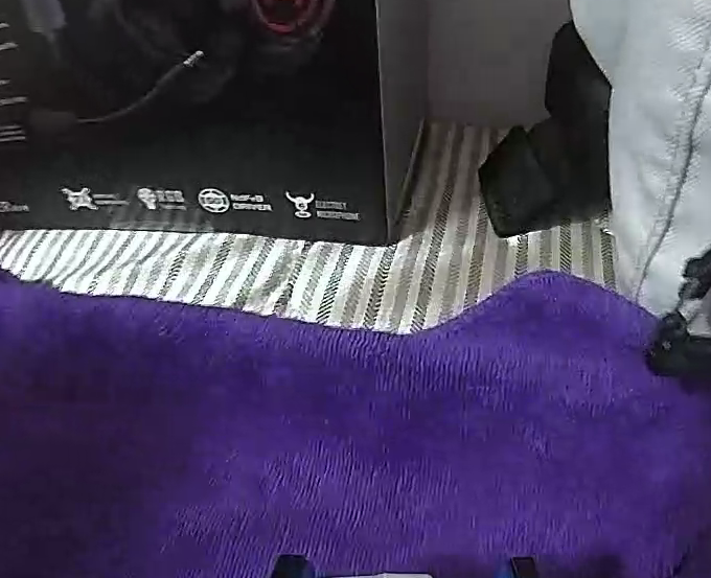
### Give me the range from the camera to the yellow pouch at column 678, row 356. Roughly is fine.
not in the image

### Where in the image do you see the towel, and how far from the camera (in millimeters)?
column 185, row 454, 174 mm

### Need the farther of point column 638, row 267 and point column 441, row 51 from the camera.
point column 441, row 51

